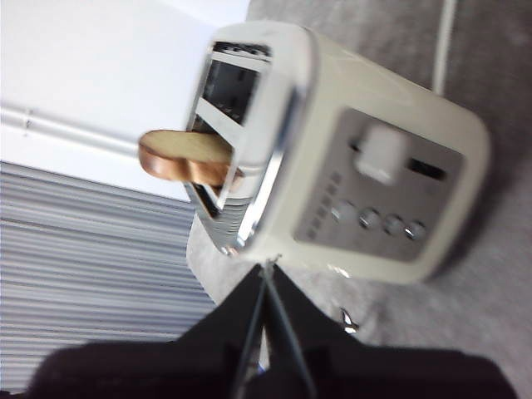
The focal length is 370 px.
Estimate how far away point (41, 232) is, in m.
1.20
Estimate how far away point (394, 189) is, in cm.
23.0
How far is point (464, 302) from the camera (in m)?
0.28
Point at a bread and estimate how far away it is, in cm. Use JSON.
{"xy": [194, 157], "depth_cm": 28.0}
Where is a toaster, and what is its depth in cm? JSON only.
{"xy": [355, 174], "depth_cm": 22.1}
